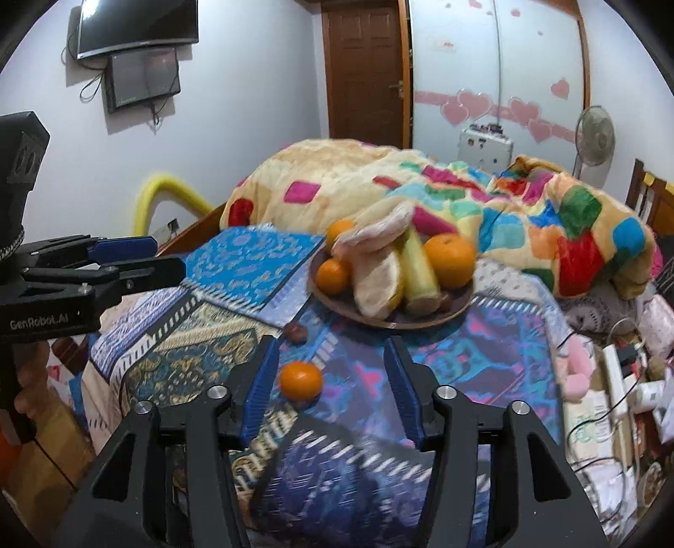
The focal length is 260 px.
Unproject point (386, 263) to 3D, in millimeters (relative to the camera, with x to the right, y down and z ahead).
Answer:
(52, -15, 234)

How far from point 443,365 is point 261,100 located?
6.759 feet

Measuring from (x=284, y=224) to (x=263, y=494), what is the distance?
1.916 ft

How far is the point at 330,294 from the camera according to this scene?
0.259 m

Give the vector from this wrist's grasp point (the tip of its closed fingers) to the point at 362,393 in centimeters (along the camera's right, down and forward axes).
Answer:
(2.5, 5.3, 6.1)

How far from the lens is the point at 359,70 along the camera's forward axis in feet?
6.462

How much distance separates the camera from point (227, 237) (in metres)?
0.426

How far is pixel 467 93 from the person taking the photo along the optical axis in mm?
1351

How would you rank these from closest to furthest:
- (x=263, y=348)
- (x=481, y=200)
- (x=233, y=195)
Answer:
(x=263, y=348), (x=481, y=200), (x=233, y=195)

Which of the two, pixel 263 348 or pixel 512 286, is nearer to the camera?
pixel 263 348

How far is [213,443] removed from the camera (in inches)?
2.03

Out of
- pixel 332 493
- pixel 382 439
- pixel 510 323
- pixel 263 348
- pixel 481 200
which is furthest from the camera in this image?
pixel 481 200

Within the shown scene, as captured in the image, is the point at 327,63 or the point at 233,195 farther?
the point at 327,63

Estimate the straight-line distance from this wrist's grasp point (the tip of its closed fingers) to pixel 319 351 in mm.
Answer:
104

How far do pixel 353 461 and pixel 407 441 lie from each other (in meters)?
0.042

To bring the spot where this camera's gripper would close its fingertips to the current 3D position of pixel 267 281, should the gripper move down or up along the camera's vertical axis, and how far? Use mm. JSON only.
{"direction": "up", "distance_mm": 34}

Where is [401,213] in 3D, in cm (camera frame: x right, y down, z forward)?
(6.8, -6.2, 23.5)

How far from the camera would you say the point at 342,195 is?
0.606 m

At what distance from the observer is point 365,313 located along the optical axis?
0.230m

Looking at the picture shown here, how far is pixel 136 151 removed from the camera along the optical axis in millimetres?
870

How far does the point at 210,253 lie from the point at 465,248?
366mm

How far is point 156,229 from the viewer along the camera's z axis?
1.121m

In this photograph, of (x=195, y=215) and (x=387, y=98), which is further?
(x=387, y=98)

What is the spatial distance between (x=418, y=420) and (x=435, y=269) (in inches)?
8.35

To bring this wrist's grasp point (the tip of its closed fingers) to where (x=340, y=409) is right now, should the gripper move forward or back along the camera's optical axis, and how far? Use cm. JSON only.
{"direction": "forward", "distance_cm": 5.1}

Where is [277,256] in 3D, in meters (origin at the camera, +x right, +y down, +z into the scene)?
(-0.074, -0.033, 0.368)

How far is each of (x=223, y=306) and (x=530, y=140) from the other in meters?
2.191
